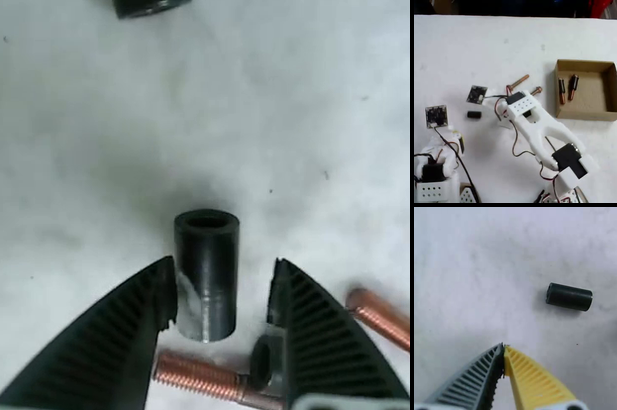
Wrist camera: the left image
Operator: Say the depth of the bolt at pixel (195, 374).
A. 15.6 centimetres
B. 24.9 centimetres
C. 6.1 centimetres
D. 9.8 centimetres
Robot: A
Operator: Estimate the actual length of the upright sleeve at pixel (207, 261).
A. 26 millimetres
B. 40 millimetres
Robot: B
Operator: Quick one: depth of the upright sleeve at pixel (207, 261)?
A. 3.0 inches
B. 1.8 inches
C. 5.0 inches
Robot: C
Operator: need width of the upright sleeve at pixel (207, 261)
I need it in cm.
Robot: 1.8 centimetres
